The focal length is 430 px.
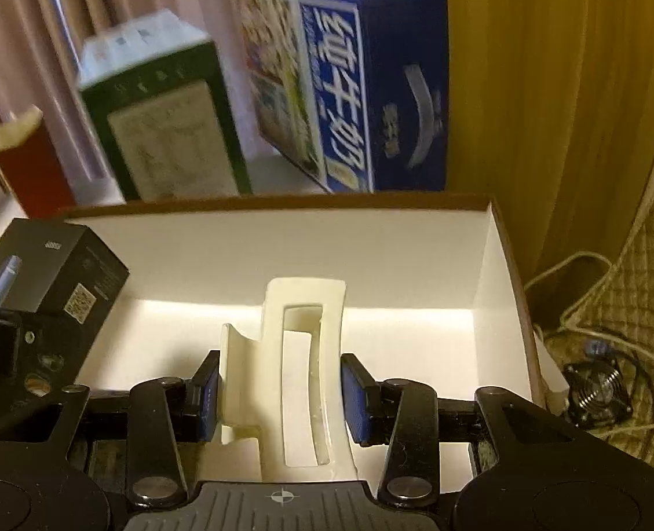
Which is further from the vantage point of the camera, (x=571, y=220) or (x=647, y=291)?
(x=571, y=220)

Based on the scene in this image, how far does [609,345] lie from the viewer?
0.61m

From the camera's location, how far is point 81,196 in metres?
0.55

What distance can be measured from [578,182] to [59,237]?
0.68 m

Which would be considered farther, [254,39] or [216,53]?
[254,39]

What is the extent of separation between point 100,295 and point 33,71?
1.45 m

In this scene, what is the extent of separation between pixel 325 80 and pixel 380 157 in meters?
0.09

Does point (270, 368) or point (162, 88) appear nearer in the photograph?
point (270, 368)

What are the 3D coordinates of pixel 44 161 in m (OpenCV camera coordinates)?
(-0.344, -0.128, 0.440)

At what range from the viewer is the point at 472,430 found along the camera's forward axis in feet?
0.28

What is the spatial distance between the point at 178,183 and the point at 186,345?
0.15 meters

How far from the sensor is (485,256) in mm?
294

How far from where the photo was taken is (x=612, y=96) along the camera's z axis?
49.2 centimetres

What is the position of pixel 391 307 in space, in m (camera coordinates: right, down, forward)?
(0.053, 0.034, 0.352)

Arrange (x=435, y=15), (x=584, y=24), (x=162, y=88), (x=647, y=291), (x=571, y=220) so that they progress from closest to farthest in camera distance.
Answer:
(x=435, y=15) < (x=162, y=88) < (x=584, y=24) < (x=647, y=291) < (x=571, y=220)

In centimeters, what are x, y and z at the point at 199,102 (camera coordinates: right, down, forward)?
(-11.1, -14.5, 35.4)

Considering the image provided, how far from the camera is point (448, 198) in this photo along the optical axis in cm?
27.4

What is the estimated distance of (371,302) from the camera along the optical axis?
1.149 feet

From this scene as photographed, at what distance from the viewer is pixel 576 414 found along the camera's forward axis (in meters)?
0.56

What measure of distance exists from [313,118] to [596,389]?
57.4cm

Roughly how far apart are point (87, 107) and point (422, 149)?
294 millimetres

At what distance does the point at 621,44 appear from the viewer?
0.44 m

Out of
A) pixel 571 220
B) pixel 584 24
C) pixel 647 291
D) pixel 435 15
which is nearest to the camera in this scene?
pixel 435 15
